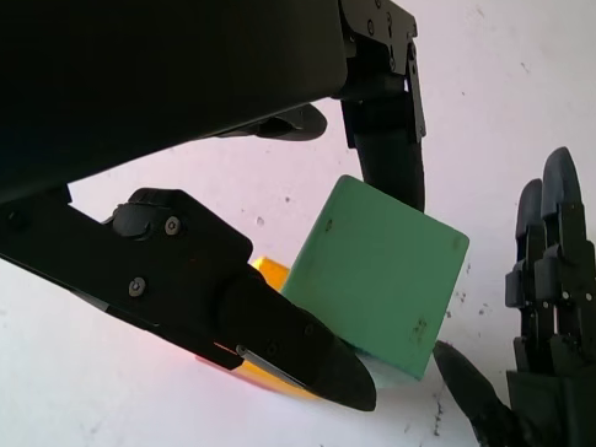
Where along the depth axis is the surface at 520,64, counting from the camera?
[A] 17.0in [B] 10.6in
[A] 17.0in

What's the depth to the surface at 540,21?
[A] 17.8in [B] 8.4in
[A] 17.8in

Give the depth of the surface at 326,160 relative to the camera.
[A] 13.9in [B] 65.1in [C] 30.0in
[A] 13.9in

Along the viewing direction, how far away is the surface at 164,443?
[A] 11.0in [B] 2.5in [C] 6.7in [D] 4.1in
[A] 11.0in

